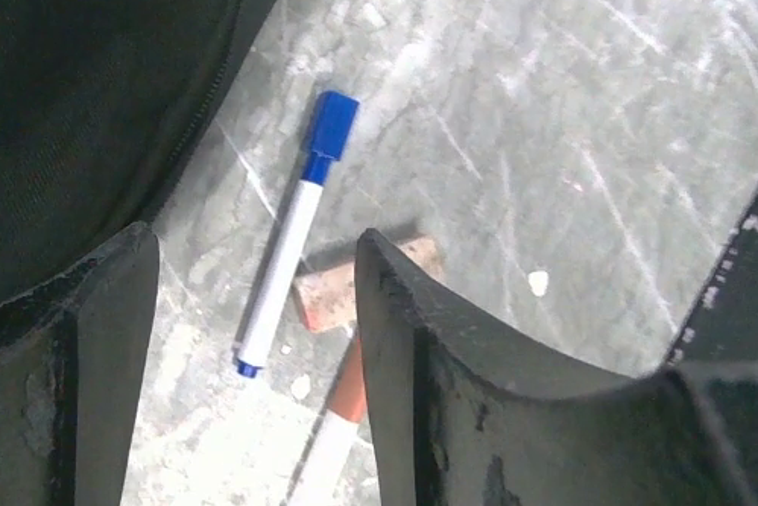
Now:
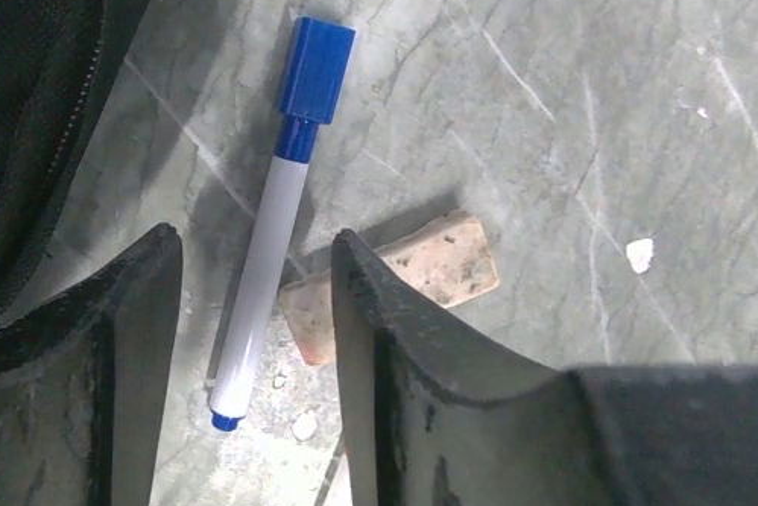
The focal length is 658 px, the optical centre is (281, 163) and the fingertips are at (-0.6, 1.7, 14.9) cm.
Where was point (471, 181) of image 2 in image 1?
[427, 216]
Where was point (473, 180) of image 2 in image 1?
[428, 215]
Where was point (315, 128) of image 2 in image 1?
[329, 163]
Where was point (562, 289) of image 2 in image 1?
[485, 301]
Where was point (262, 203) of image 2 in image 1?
[288, 213]
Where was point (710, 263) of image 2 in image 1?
[585, 295]
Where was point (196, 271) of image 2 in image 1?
[236, 258]
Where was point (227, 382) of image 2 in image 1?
[253, 339]
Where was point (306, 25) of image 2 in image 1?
[329, 95]
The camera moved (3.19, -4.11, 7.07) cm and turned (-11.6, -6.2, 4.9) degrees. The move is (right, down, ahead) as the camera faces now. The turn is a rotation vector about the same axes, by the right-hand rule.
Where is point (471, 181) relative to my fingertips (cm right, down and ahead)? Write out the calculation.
In image 1: (427, 216)
Lens distortion: small
With the camera's turn undone = (427, 216) rotated by (11.6, 6.2, -4.9) degrees = (504, 66)
Parallax in y = 66 − 181 = -115 px
Pixels from centre = 66 − 163 = -97 px
Depth = (focal length × move down − pixels from centre × move ahead) ÷ parallax = (658 × (-4.11) − (-97) × 7.07) ÷ (-115) = (-2704.38 − (-685.79)) ÷ (-115) = -2018.59 ÷ (-115) = 17.6 cm
Right of the camera = (x − centre x) × depth ÷ focal length = (471 − 281) × 17.6 ÷ 658 = 5.1 cm
Down from the camera = (y − centre y) × depth ÷ focal length = (181 − 163) × 17.6 ÷ 658 = 0.5 cm
From the fingertips = (right, down, depth) − fingertips = (5.1, 0.5, 17.6) − (-0.6, 1.7, 14.9) = (5.7, -1.2, 2.7) cm
Between the fingers? no
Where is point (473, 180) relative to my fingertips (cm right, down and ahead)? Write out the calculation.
In image 1: (428, 215)
Lens distortion: small
With the camera's turn undone = (428, 215) rotated by (11.6, 6.2, -4.9) degrees = (505, 64)
Parallax in y = 64 − 180 = -116 px
Pixels from centre = 64 − 163 = -99 px
Depth = (focal length × move down − pixels from centre × move ahead) ÷ parallax = (658 × (-4.11) − (-99) × 7.07) ÷ (-116) = (-2704.38 − (-699.93)) ÷ (-116) = -2004.45 ÷ (-116) = 17.3 cm
Right of the camera = (x − centre x) × depth ÷ focal length = (473 − 281) × 17.3 ÷ 658 = 5.0 cm
Down from the camera = (y − centre y) × depth ÷ focal length = (180 − 163) × 17.3 ÷ 658 = 0.4 cm
From the fingertips = (right, down, depth) − fingertips = (5.0, 0.4, 17.3) − (-0.6, 1.7, 14.9) = (5.6, -1.3, 2.4) cm
Between the fingers? no
